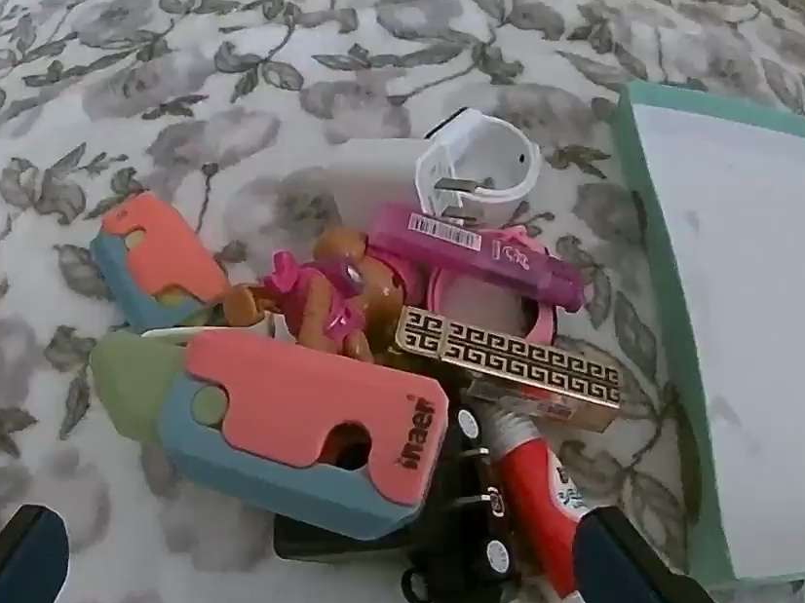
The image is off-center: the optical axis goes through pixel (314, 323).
Question: How is the red bottle positioned relative to the camera? Give its x, y, z in cm, where the axes are x forward, y left, z up.
Answer: (17.2, -7.2, -5.1)

